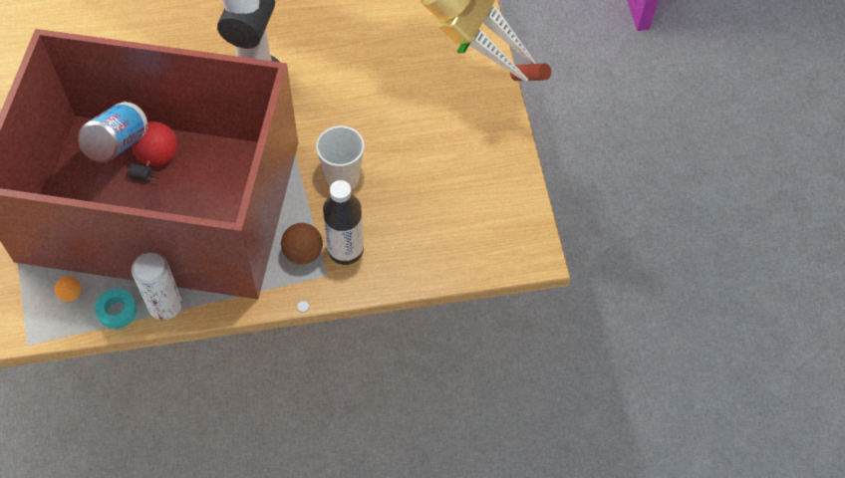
> Camera-to-bottle seen at [343, 224] range? Measure in feet. Round it. Reply in plain English.
It's about 6 ft away.
> The charger seen at [141, 173] to the ball seen at [301, 243], how far? Measure in feet. Round it. Reply in plain English.
roughly 1 ft
> What's the camera's distance to the ball seen at [301, 243]? Measure in feet. Round it. Reply in plain English.
About 6 ft.
> Measure the spot at pixel [236, 344] to the bottle seen at [343, 224], straight line. Measure in feet. Round it. Reply in plain English.
Around 3 ft, point to point.
> I'm trying to tell which is farther from the camera, the spot at pixel [236, 344] or the spot at pixel [57, 128]. Reply in plain English.
The spot at pixel [236, 344] sits farther back.
> Find the distance between the spot at pixel [47, 217] and the camera. Measure in feet. Round it. Reply in plain English.
It's about 5 ft away.
